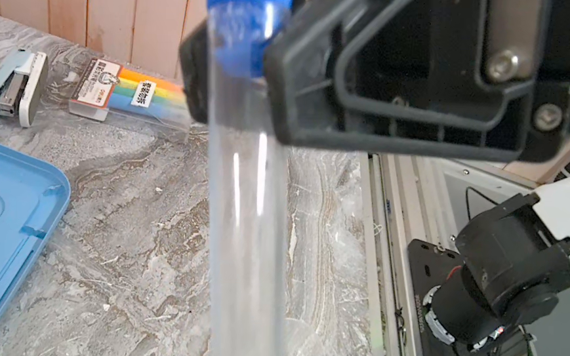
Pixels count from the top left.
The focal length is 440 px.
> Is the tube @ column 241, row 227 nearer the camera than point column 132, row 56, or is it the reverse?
the tube @ column 241, row 227
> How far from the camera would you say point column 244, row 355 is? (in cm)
roughly 8cm
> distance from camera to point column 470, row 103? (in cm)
roughly 12cm
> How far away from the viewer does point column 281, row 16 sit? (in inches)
roughly 3in
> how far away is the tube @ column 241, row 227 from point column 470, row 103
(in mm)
roughly 68mm
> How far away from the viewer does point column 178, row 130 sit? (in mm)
roughly 537mm
